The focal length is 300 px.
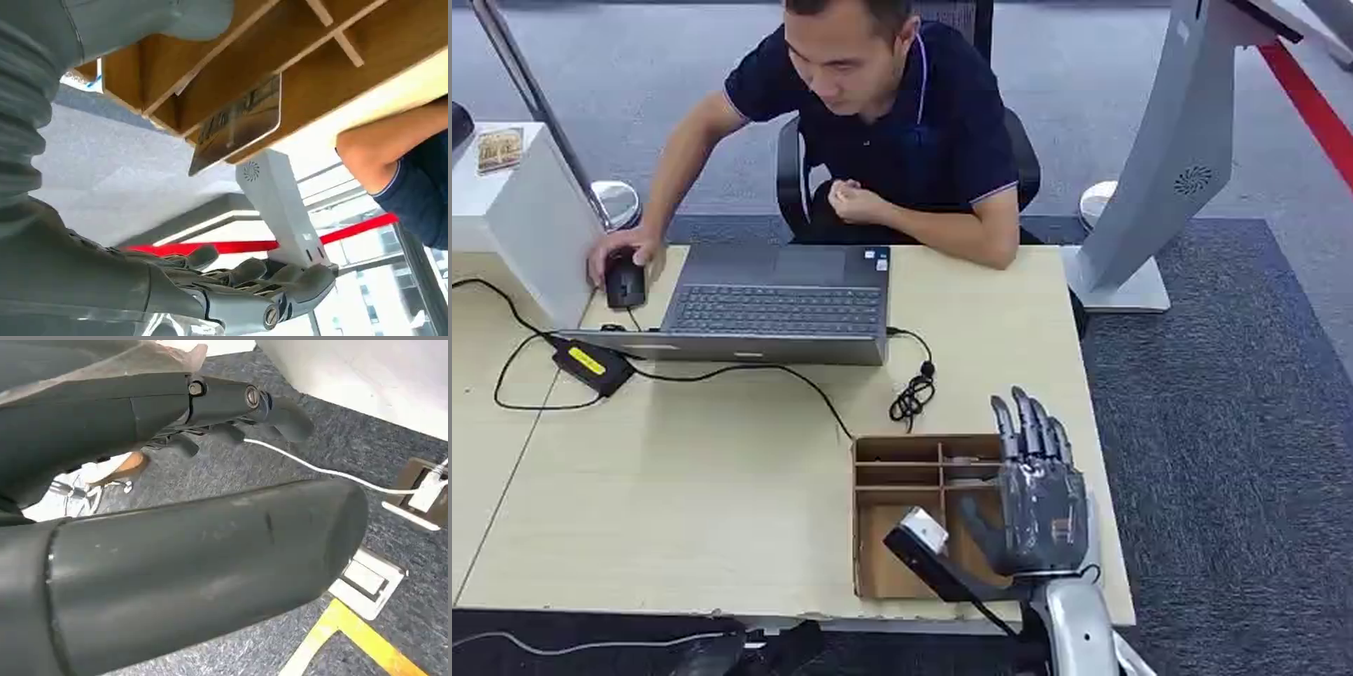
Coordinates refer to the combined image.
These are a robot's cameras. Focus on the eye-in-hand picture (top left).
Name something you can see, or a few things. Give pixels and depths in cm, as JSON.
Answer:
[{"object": "card", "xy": [237, 127], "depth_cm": 14.4}]

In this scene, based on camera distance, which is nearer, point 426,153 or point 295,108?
point 295,108

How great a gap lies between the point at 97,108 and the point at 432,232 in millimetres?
1524

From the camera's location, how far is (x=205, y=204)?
11.137ft

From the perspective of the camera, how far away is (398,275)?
2.892 metres

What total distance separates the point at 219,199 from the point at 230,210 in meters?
0.178

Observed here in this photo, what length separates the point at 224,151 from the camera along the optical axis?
0.140 m

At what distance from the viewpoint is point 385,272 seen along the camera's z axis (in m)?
2.960

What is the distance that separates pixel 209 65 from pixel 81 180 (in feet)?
7.411

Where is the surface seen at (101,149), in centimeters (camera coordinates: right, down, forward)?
(-74.3, -10.9, 191.8)

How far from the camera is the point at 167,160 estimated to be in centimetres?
222.4

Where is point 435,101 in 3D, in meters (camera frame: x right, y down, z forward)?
(0.373, -0.117, 0.504)

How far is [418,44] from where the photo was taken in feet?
0.406

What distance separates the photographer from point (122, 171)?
2.212m

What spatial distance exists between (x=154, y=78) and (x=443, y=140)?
65.8 cm

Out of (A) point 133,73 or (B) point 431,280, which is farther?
(B) point 431,280

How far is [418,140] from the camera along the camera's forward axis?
19.97 inches

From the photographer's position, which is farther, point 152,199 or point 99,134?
point 152,199
